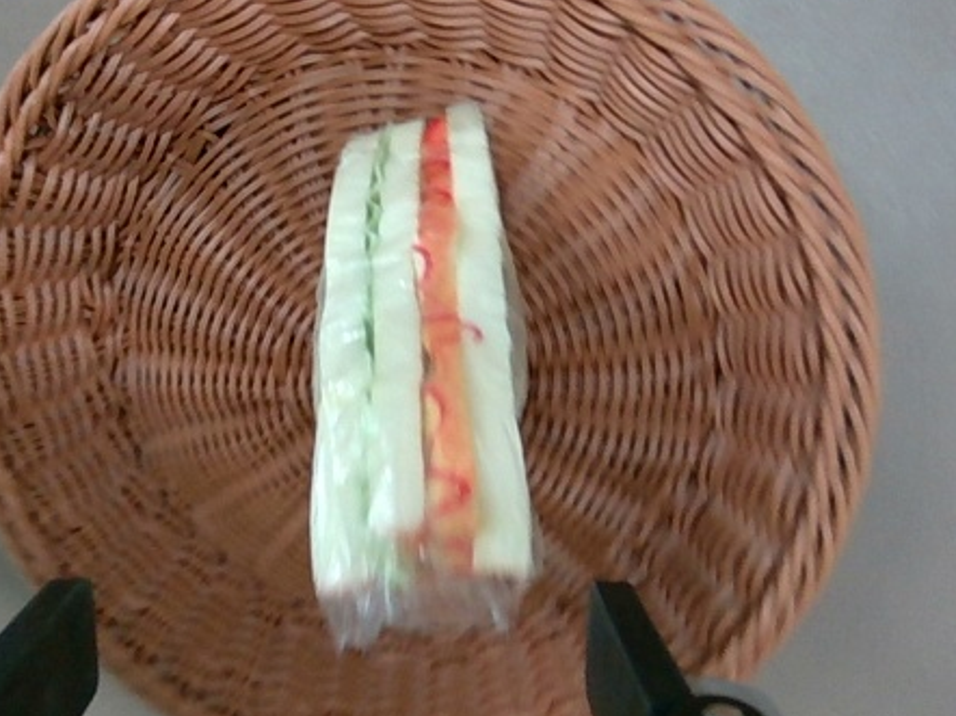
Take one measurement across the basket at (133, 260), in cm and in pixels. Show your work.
True span ≈ 28.7 cm
Opposite edges: (25, 566), (794, 100)
Span in pixels = √((794 - 25)² + (566 - 100)²) = 899 px
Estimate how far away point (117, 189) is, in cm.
29.4
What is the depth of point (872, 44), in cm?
25.5
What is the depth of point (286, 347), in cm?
30.0
